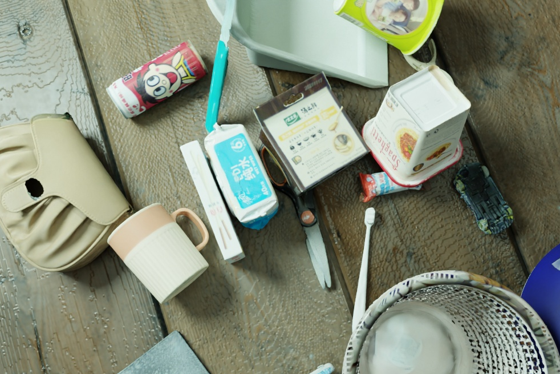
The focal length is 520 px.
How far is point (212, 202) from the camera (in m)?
0.676
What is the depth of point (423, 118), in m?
0.623
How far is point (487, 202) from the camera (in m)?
0.716
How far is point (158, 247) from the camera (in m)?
0.649
